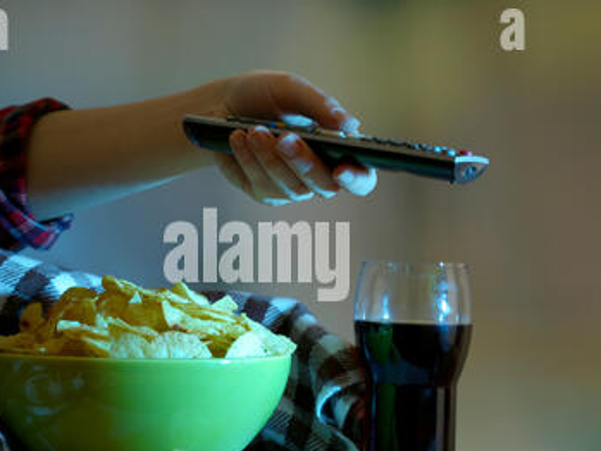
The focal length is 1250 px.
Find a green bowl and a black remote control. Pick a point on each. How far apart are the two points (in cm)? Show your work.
Green bowl: at (131, 407), depth ≈ 81.5 cm
Black remote control: at (348, 147), depth ≈ 89.5 cm
Offset across the image ≈ 23.1 cm
Depth offset = 89.5 − 81.5 = 8.0 cm
Total distance = √(offset across the image² + depth offset²) = √(23.1² + 8.0²) = 24.4 cm
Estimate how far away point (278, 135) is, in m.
0.933
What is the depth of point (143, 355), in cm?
81.5
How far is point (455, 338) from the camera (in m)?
0.901
